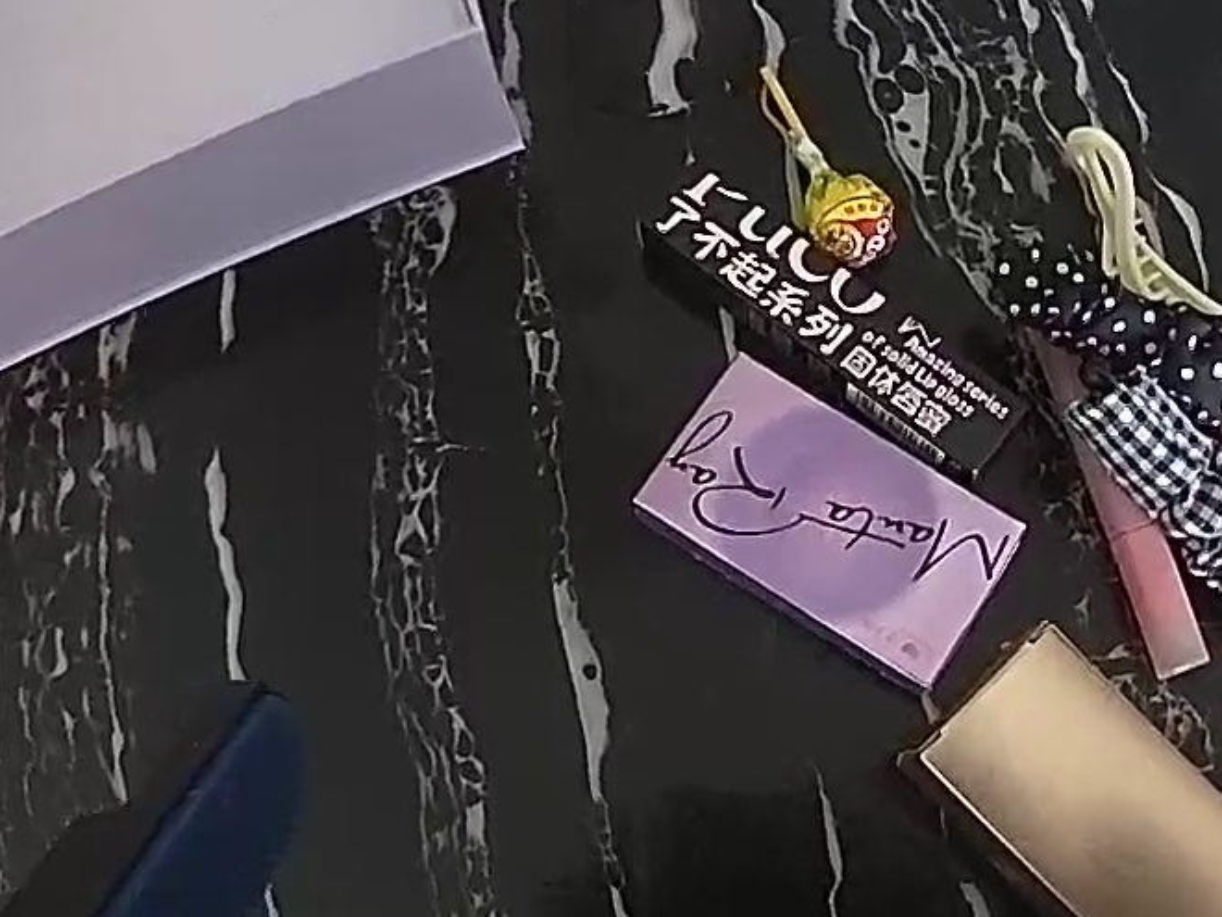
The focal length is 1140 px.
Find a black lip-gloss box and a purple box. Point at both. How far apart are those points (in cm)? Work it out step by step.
Black lip-gloss box: at (813, 317), depth ≈ 30.6 cm
Purple box: at (771, 484), depth ≈ 29.0 cm
Offset in the image plane ≈ 4.5 cm
Depth offset = 30.6 - 29.0 = 1.6 cm
Distance = √(offset in the image plane² + depth offset²) = √(4.5² + 1.6²) = 4.8 cm
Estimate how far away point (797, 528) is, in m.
0.286
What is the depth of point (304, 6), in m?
0.370
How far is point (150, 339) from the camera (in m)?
0.321
